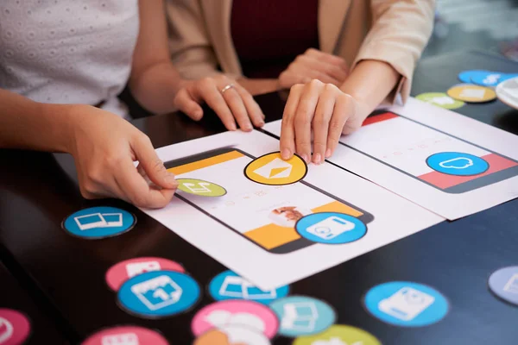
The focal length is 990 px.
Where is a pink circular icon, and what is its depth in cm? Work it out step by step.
Position in the image: (236, 317)
Edges: (192, 318), (276, 317)
Size in the image = sqrt((276 - 192)^2 + (318 - 317)^2) = 84 px
Actual size ≈ 7.0 cm
Depth = focal length * actual size / size in the image = 990 * 7.0 / 84 = 82.5 cm
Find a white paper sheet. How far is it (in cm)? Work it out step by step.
Position in the image: (256, 255)
Edges: (145, 211), (443, 219)
Size in the image = sqrt((443 - 145)^2 + (219 - 211)^2) = 298 px
Actual size ≈ 28.8 cm
Depth = focal length * actual size / size in the image = 990 * 28.8 / 298 = 95.7 cm
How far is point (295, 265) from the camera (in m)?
0.89
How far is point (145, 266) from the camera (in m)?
0.89
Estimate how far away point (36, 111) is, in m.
1.11
